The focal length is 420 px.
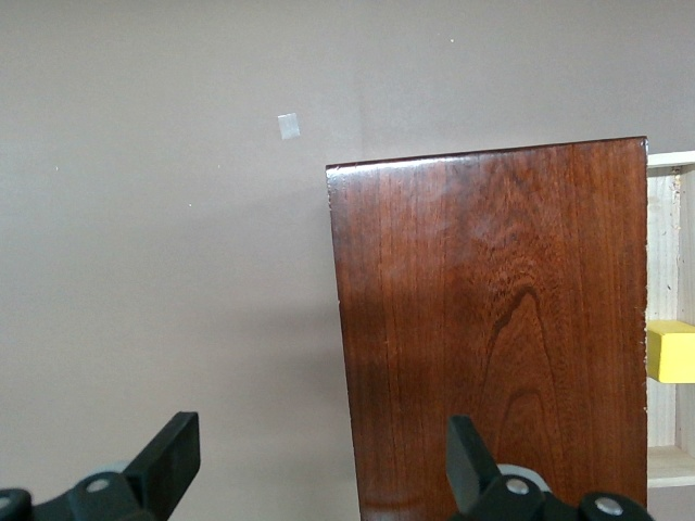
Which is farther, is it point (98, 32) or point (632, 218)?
point (98, 32)

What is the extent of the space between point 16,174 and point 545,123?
694mm

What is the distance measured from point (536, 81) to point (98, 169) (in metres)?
0.577

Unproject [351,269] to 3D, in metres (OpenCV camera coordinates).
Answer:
(0.000, 0.004, 0.349)

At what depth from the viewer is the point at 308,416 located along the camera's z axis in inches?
23.17

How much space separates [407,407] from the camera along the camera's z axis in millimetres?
364

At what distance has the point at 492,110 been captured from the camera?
20.82 inches

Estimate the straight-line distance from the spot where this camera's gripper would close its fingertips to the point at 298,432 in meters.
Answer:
0.467

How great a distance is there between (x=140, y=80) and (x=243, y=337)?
1.178 ft

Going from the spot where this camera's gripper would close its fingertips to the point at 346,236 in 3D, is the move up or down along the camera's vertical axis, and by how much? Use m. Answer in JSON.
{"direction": "up", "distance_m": 0.086}

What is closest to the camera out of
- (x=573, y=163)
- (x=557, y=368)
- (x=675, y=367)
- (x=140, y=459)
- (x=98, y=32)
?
(x=140, y=459)

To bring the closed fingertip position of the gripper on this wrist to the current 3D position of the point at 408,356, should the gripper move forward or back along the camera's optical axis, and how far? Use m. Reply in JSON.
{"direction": "forward", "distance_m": 0.193}

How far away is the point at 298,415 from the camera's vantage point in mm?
589

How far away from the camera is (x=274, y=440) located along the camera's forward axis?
23.41 inches

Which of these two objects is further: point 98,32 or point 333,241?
point 98,32

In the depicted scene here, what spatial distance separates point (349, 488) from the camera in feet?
1.973

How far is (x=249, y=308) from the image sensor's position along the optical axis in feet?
1.874

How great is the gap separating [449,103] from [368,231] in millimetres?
278

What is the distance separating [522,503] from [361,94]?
0.511 meters

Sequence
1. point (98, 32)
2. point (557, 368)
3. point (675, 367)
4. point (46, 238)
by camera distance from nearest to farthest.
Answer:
1. point (557, 368)
2. point (675, 367)
3. point (98, 32)
4. point (46, 238)

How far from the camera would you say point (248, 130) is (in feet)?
1.772

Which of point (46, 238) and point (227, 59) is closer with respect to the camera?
point (227, 59)

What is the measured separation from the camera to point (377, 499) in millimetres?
377

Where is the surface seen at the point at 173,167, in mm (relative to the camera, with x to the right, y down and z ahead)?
(-233, -128, 549)

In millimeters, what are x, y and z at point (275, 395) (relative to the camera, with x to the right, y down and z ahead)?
(-105, 182, 586)

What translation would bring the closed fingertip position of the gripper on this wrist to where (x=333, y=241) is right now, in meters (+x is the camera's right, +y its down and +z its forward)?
(-0.004, -0.082, 0.182)

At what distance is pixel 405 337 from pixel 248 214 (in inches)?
11.74
